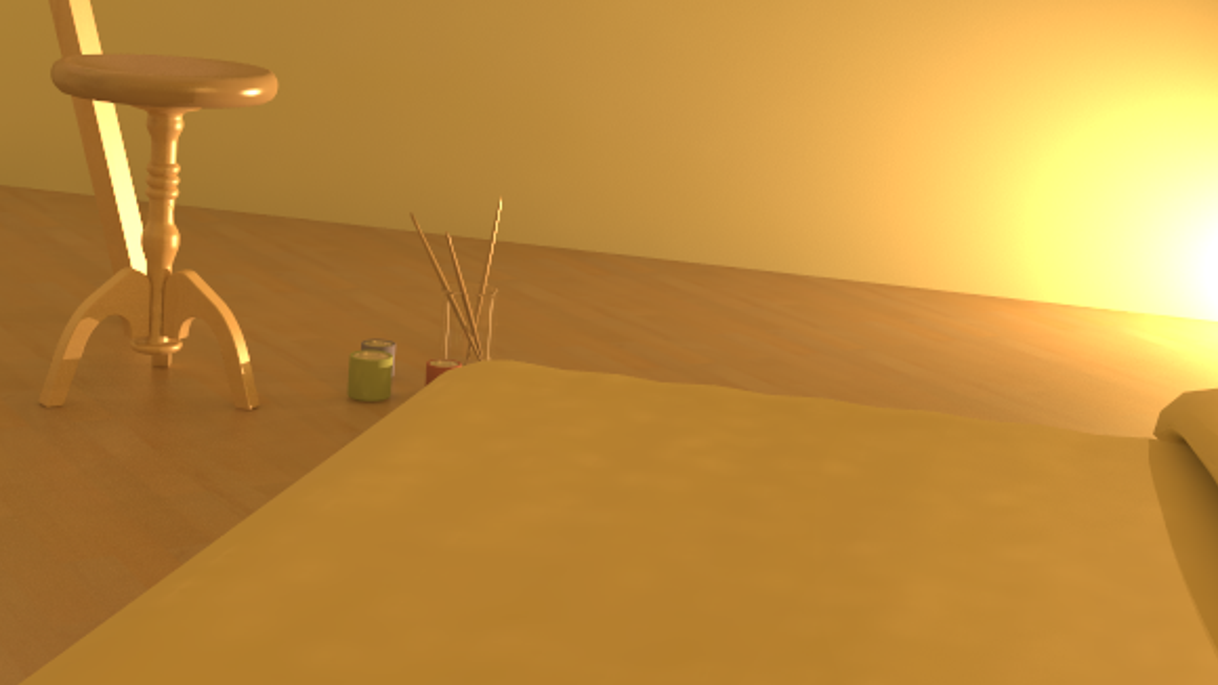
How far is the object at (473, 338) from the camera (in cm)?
343.0
